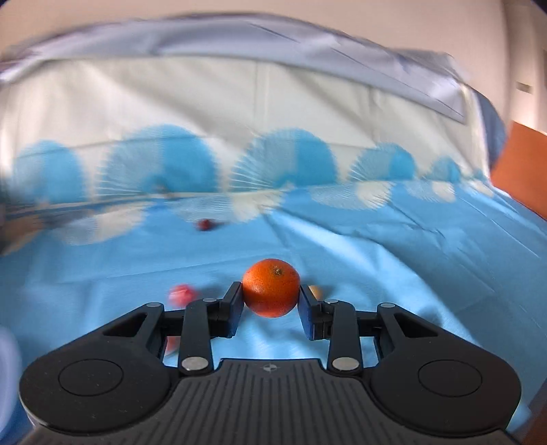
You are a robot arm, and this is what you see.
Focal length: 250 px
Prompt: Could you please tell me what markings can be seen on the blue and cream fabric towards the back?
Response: Large rounded blue shapes

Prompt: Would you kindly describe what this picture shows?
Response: A dark gripper holds a round orange object in front of a blurry surface covered in blue and cream fabric, with a few small round items lying on it.

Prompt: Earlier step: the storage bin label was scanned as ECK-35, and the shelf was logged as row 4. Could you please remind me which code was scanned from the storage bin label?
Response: ECK-35

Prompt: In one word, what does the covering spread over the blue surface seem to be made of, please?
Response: Fabric

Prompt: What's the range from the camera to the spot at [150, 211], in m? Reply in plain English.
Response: The spot at [150, 211] is at a depth of 0.482 m.

